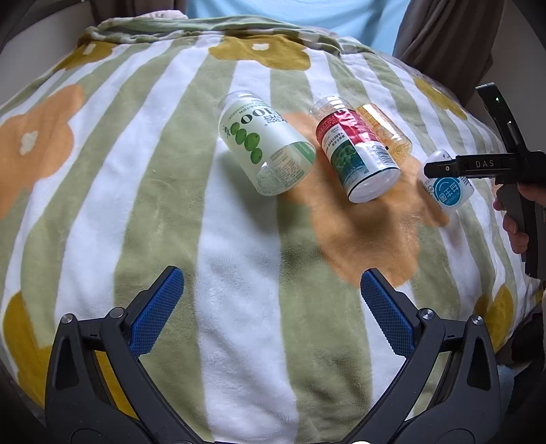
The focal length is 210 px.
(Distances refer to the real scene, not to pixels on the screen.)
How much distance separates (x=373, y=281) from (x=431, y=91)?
67.0 cm

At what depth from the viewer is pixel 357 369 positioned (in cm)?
12.3

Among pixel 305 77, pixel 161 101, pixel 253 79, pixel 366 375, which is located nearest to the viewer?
pixel 366 375

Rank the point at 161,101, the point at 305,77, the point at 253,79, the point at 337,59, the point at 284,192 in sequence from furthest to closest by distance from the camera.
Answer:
the point at 337,59, the point at 305,77, the point at 253,79, the point at 161,101, the point at 284,192

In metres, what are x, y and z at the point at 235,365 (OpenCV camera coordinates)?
(-0.026, 0.110, 0.116)

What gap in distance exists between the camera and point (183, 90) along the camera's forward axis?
0.912 feet

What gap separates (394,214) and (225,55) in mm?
439

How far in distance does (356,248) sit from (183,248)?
15.3cm

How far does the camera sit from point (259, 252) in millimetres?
167

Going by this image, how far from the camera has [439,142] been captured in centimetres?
33.9

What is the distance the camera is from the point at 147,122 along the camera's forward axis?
233 mm

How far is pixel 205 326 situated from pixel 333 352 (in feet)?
0.325

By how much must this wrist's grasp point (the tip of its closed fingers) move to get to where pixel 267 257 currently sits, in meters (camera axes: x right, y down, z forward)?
(-0.004, 0.004, 0.037)

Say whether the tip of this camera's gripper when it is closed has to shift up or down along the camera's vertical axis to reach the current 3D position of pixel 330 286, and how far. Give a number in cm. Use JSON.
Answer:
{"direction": "down", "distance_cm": 3.0}

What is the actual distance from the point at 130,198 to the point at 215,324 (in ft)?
0.459

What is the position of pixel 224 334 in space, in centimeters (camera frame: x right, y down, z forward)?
(-3.4, 8.8, 12.6)

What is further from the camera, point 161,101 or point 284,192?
point 161,101

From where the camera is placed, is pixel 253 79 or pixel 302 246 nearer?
pixel 302 246

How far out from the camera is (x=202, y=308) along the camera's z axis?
0.435 feet

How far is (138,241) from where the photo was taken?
0.487 feet

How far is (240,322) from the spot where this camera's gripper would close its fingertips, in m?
0.051

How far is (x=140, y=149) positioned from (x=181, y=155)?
0.187 ft

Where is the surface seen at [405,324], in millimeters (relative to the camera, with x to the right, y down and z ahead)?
(52, 45, 60)

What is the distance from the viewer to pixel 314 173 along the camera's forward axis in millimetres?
227

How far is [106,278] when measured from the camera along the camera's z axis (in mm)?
124

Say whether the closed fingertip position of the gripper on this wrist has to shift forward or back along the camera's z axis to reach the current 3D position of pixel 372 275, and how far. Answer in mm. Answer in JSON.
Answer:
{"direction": "back", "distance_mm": 33}

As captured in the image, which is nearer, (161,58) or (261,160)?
(261,160)
